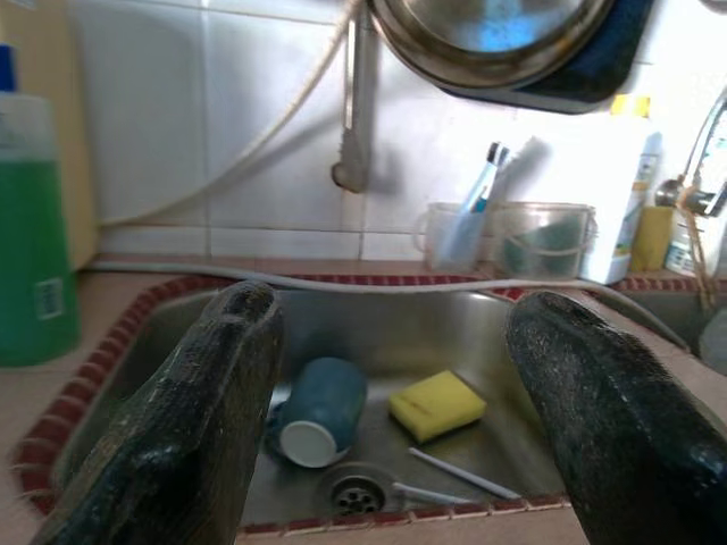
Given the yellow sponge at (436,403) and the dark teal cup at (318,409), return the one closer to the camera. Should be the dark teal cup.
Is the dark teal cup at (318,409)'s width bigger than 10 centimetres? No.
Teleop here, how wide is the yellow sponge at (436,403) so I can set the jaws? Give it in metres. I'd say 0.07 metres.
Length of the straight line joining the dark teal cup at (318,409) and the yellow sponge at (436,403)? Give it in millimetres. My estimate is 152 millimetres.
